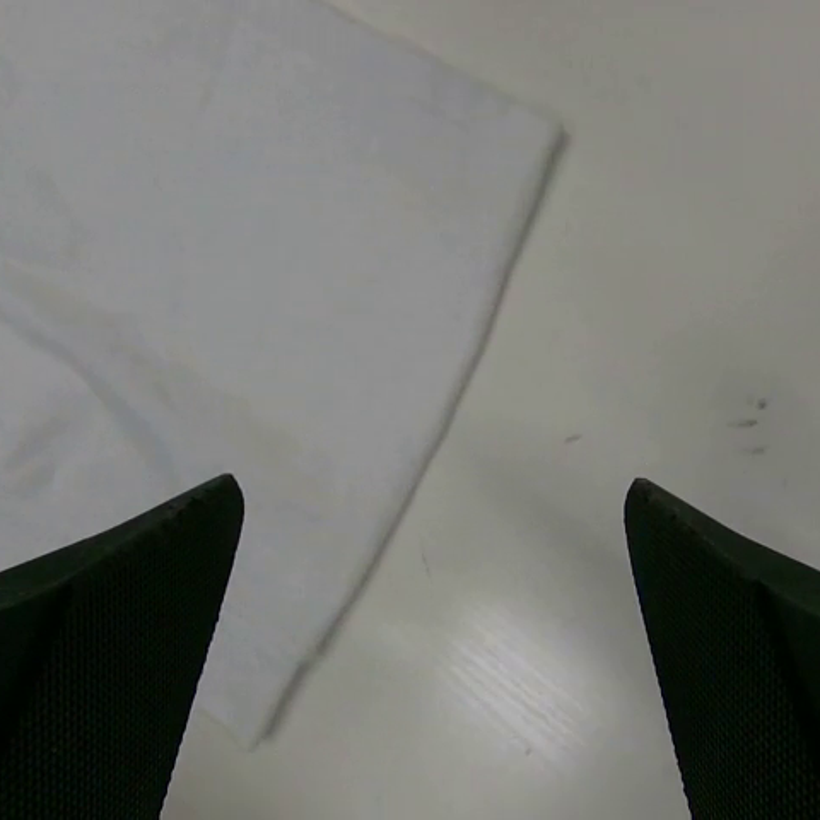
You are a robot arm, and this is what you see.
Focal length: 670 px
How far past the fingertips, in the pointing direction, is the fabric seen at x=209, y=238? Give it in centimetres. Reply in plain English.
Looking down the gripper's axis, the fingertips are behind the fabric seen at x=209, y=238 by 19.5 cm.
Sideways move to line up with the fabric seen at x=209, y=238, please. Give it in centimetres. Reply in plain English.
Measured sideways from the fingers, the position of the fabric seen at x=209, y=238 is 11.9 cm to the left.
